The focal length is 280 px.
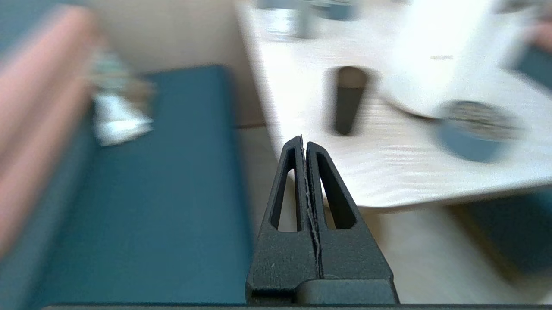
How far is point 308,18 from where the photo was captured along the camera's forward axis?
84.9 cm

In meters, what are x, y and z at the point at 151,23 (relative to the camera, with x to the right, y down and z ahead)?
(-0.571, -0.611, 1.267)

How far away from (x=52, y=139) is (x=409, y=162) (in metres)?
0.86

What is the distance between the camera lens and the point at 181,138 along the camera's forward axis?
3.521 feet

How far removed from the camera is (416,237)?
119.4 cm

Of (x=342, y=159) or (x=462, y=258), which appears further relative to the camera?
(x=462, y=258)

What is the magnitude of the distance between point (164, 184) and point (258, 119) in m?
1.00

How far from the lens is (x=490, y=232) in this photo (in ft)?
3.39

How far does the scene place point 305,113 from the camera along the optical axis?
24.51 inches

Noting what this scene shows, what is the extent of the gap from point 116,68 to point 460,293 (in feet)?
5.12

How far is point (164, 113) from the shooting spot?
119.8 cm

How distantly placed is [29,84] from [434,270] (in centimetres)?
145.1

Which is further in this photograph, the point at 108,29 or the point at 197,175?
the point at 108,29

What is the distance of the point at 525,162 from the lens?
1.611 feet

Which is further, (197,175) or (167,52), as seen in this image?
(167,52)

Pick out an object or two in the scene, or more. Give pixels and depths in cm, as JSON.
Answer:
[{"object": "cup", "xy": [347, 100], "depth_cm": 48.3}]

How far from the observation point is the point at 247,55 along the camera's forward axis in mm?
1483

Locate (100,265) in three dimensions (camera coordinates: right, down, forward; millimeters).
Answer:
(-459, 281, 724)
